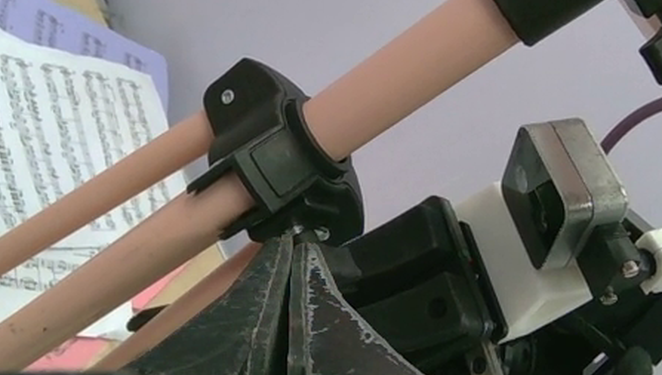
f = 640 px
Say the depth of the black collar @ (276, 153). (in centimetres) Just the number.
16.3
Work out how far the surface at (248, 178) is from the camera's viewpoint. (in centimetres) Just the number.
15.6
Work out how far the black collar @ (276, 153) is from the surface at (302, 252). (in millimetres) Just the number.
38
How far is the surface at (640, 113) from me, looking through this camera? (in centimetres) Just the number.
30.3
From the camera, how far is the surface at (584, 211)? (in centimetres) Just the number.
20.6
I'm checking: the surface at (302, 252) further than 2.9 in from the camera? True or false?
True
